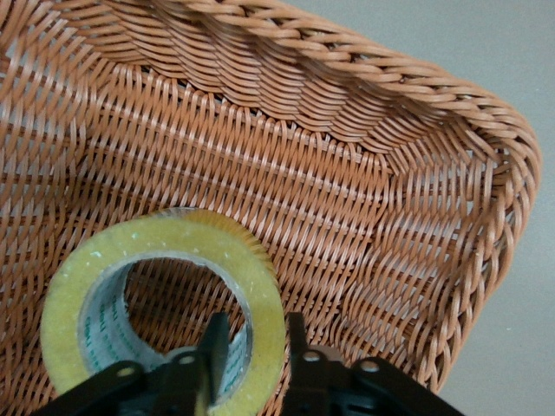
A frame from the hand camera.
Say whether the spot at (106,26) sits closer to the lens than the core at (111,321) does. Yes.
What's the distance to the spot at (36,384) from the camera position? Approximately 20.5 cm.
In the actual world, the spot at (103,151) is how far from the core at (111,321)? Approximately 9.5 cm.
